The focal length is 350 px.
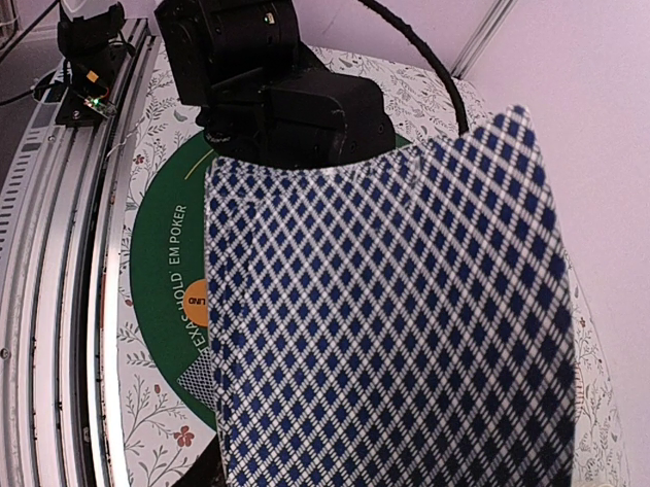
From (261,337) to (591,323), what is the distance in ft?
2.137

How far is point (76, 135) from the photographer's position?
36.4 cm

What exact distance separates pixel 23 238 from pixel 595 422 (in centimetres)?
81.7

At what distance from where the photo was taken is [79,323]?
27.8 centimetres

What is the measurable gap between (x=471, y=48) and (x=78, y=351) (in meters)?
0.936

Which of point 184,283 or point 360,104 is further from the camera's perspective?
point 184,283

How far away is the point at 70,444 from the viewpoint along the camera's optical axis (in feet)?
0.713

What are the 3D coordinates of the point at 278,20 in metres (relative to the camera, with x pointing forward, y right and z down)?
(0.179, -0.028, -0.133)

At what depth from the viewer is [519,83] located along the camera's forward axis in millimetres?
621

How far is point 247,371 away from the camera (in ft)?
0.213

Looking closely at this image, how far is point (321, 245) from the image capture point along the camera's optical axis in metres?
0.069

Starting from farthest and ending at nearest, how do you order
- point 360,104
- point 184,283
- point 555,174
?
1. point 555,174
2. point 184,283
3. point 360,104

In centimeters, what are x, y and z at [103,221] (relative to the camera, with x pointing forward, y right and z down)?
(33.2, -24.3, -2.3)

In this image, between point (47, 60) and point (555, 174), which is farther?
point (555, 174)

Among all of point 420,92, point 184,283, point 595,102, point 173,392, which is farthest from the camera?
point 420,92

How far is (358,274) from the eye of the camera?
0.215ft

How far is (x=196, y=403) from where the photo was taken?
276 mm

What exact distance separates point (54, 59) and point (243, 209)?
2.074 ft

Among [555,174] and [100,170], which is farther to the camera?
[555,174]

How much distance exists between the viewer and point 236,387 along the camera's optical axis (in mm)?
64

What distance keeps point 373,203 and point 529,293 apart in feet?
0.112

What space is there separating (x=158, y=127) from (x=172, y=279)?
0.718 ft

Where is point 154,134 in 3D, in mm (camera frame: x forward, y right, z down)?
(402, -221, -140)
